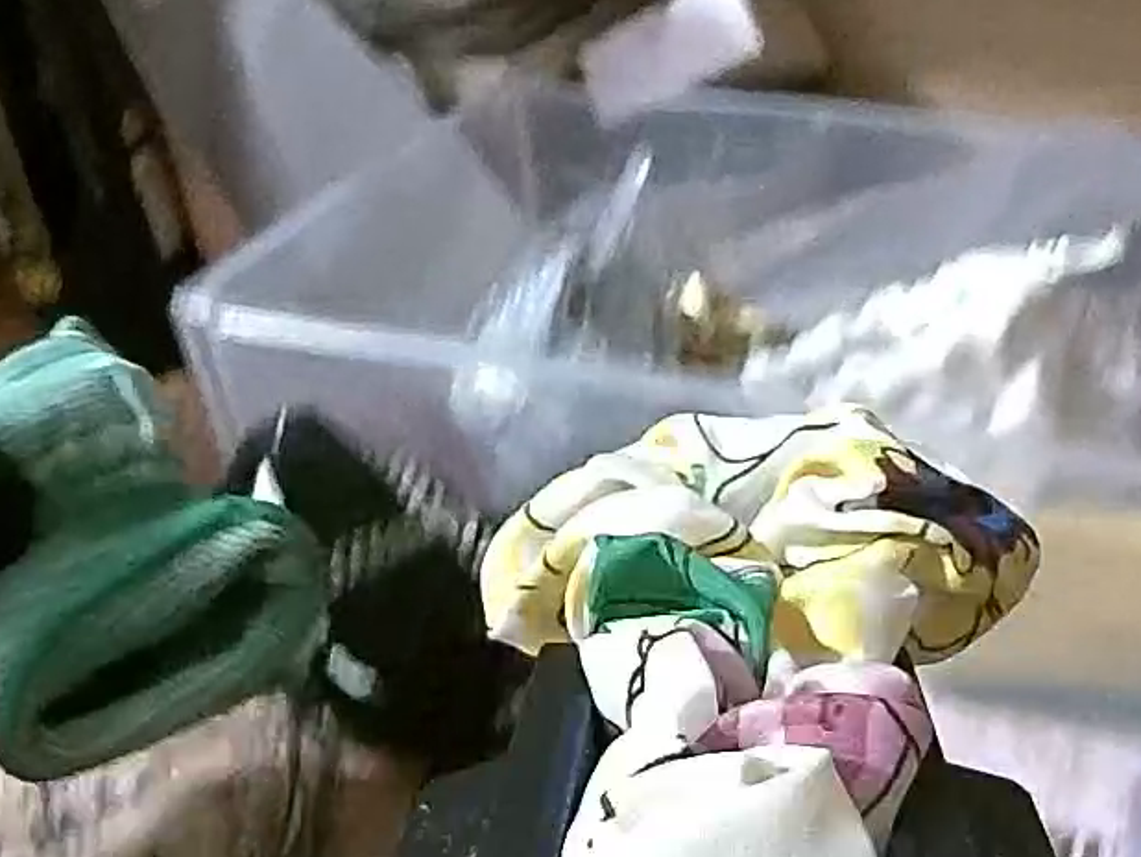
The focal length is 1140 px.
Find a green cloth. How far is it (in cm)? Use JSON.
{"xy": [636, 571], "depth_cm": 11.1}
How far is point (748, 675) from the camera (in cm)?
10.3
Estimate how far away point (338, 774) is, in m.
0.233
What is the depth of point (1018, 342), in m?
0.241
